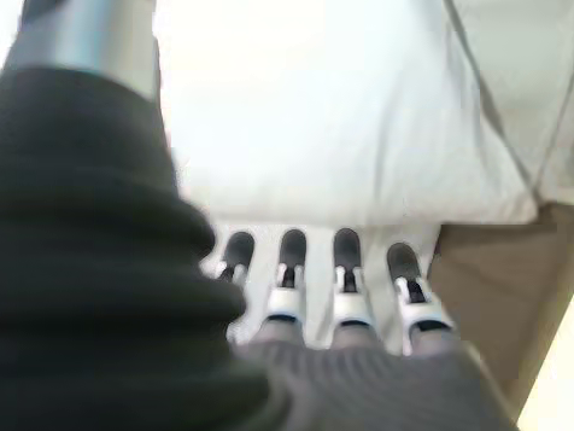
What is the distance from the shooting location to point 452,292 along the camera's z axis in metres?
0.576

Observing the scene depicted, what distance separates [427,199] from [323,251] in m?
0.219

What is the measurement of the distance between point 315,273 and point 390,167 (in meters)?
0.245

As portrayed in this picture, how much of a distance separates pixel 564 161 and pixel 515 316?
0.728 ft

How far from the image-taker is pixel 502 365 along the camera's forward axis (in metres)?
0.508

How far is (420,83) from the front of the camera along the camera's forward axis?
447 mm

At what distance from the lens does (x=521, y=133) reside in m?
0.432

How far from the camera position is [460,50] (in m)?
0.425

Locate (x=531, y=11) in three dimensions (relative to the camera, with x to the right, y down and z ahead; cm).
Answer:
(29.2, -24.4, 42.2)

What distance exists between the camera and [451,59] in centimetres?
42.8

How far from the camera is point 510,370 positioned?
19.76 inches

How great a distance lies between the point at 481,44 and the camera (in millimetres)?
425

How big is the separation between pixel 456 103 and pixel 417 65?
2.74 inches

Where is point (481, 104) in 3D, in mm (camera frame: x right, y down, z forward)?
(227, -130, 417)

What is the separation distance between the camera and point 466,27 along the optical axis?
42.7 centimetres

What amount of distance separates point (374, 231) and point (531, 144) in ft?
0.727

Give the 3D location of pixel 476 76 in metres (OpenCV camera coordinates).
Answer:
(0.223, -0.163, 0.420)
